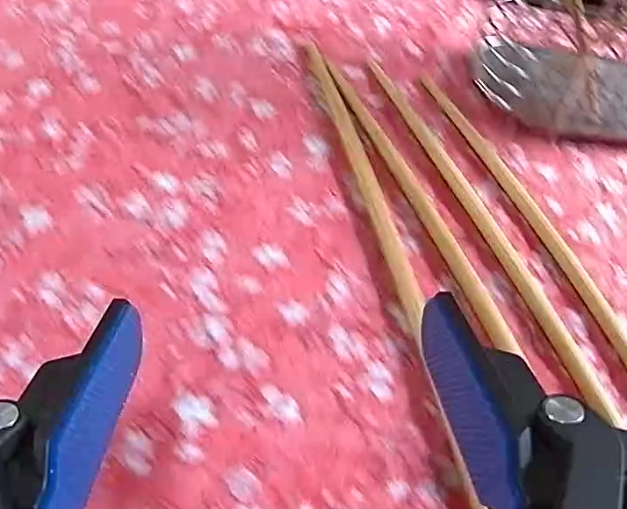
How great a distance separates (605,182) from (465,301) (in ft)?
0.383

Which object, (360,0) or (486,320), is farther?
(360,0)

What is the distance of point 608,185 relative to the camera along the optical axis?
242 mm

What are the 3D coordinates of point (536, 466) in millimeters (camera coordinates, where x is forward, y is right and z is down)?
(73, 34, 33)

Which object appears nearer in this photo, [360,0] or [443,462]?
[443,462]

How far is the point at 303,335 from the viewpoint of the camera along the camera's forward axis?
174mm

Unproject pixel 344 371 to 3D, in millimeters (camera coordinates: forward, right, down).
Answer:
(168, 10, 37)

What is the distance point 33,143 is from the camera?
21.0cm

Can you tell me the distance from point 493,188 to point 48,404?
0.201 m

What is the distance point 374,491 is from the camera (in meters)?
0.145

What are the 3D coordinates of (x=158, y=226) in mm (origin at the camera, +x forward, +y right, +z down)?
(193, -56, -9)

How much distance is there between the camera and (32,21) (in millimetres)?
269

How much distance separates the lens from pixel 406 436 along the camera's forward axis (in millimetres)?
157

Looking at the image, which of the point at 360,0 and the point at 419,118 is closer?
the point at 419,118

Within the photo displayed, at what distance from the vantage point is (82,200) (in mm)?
196

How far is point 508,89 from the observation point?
260 millimetres

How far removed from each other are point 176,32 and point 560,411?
0.272 metres

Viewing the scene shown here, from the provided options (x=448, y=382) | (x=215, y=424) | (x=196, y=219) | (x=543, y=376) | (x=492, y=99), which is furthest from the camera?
(x=492, y=99)

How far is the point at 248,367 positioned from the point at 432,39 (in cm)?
23.3

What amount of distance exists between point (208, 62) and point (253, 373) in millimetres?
170

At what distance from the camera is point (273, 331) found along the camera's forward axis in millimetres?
174

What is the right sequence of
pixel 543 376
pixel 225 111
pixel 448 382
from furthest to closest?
pixel 225 111 → pixel 543 376 → pixel 448 382

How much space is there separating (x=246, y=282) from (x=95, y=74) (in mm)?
144
